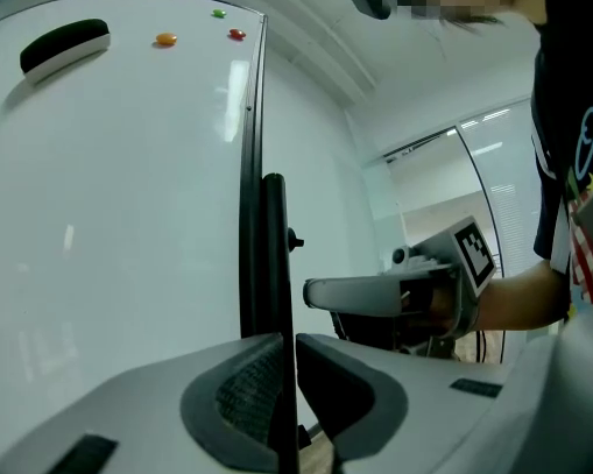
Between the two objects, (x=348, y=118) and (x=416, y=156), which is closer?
(x=416, y=156)

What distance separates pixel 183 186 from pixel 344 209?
3.930ft

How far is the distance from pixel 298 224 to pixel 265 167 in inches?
14.65

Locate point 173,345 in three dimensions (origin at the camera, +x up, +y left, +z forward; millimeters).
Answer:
(-353, 401, 438)

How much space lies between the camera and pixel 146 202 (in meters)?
0.479

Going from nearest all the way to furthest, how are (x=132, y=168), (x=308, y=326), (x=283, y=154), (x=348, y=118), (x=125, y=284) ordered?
1. (x=125, y=284)
2. (x=132, y=168)
3. (x=308, y=326)
4. (x=283, y=154)
5. (x=348, y=118)

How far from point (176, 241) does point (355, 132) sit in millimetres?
2395

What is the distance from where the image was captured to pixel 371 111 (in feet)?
6.318

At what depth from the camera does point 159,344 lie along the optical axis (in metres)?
0.408

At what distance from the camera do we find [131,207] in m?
0.439

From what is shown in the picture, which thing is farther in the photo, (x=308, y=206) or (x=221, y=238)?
(x=308, y=206)

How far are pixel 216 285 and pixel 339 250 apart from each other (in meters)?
0.909

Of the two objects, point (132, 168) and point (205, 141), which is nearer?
point (132, 168)

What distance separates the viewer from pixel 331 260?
116.6 centimetres

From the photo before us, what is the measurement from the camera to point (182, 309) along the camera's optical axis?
1.622 ft

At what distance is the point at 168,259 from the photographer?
0.501 metres

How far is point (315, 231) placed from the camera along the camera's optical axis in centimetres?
110.6

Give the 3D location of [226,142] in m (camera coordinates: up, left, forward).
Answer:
(0.466, 0.337, 0.768)

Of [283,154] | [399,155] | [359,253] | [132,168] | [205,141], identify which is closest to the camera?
[132,168]

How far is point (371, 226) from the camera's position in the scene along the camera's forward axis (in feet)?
5.959

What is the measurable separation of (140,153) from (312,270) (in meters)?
0.997

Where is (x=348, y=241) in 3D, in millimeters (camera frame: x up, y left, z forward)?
(-36, -422, 1387)

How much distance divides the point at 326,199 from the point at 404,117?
1.561 meters
